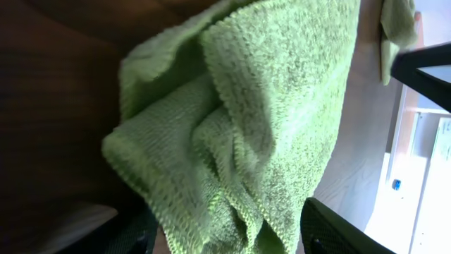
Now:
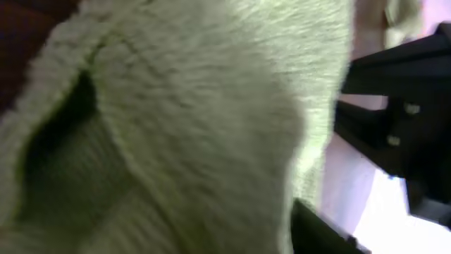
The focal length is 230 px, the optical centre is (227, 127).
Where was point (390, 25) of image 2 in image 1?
[387, 36]
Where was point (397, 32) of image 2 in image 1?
[392, 42]
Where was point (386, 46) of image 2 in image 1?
[383, 56]
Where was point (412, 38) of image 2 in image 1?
[407, 48]
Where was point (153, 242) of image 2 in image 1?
on the gripper
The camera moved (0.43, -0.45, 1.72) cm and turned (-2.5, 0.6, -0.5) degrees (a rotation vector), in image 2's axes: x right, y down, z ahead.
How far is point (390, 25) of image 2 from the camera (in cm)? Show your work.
In image 1: (387, 36)
Lens distortion: small
Corrected for the turn = (387, 36) rotated by (2.5, -0.6, 0.5) degrees = (387, 26)
Disparity in x = 387 - 390 = -3 px, too small to triangulate
Depth by eye ≈ 38.3 cm
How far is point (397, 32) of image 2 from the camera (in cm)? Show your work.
In image 1: (392, 42)
Lens distortion: small
Corrected for the turn = (392, 42) rotated by (2.5, -0.6, 0.5) degrees = (392, 33)
Disparity in x = 392 - 397 = -5 px, too small to triangulate
Depth by eye ≈ 38.8 cm
